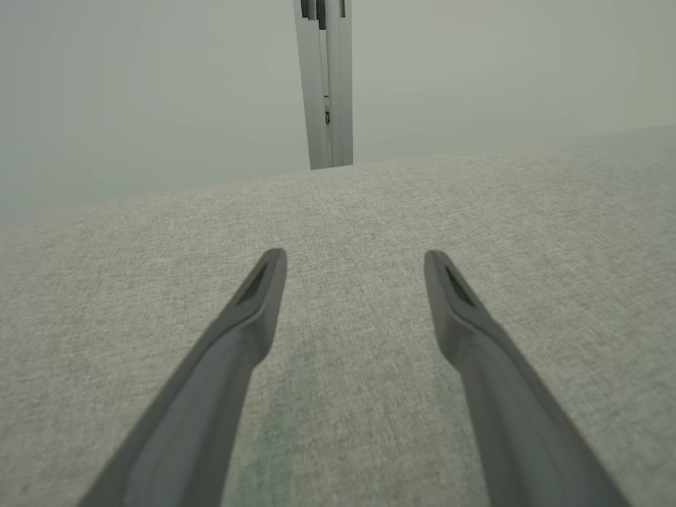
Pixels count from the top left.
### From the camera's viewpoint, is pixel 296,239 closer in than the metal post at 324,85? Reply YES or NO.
YES

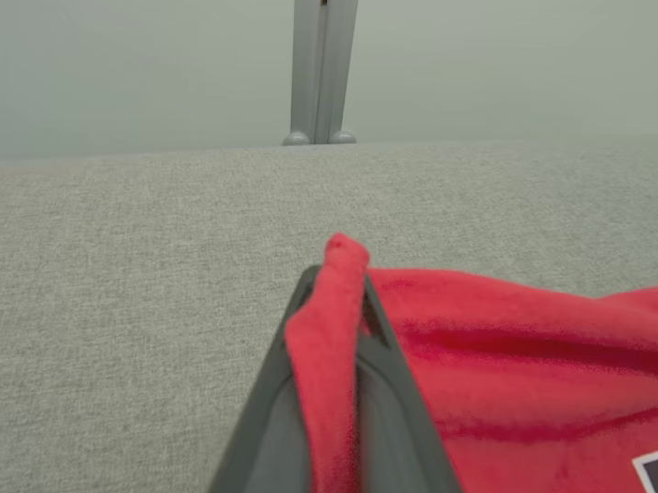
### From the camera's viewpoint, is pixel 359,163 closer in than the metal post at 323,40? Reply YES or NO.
YES

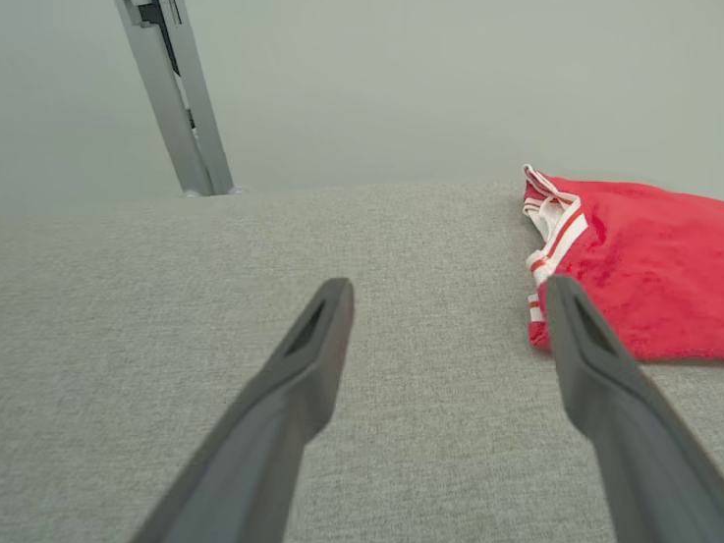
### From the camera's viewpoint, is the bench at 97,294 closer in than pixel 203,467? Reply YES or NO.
NO

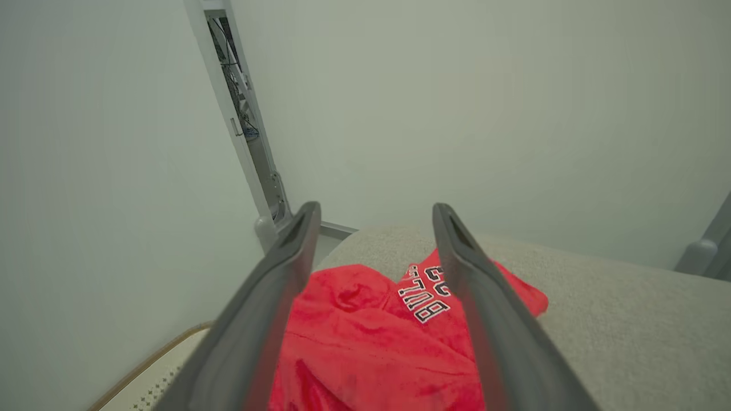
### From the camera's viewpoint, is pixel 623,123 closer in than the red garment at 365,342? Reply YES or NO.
NO

